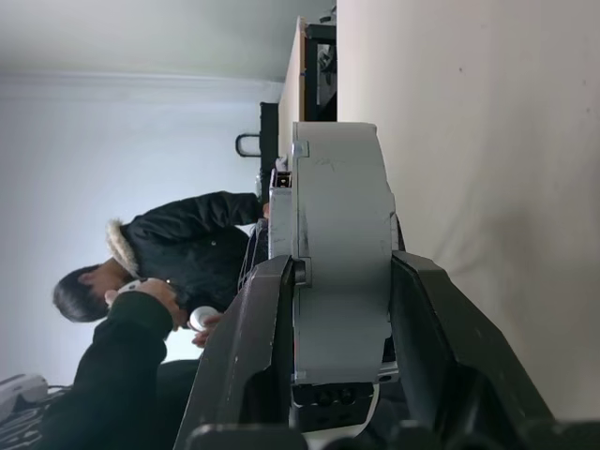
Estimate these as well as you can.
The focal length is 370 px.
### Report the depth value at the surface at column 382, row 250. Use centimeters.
The camera is 9.3 centimeters from the surface at column 382, row 250.

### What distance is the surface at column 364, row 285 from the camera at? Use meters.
Roughly 0.093 meters from the viewpoint.

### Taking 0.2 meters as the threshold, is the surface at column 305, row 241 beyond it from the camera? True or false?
false

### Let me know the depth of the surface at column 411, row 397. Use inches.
Close to 3.0 inches.

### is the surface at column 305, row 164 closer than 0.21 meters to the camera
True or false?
true

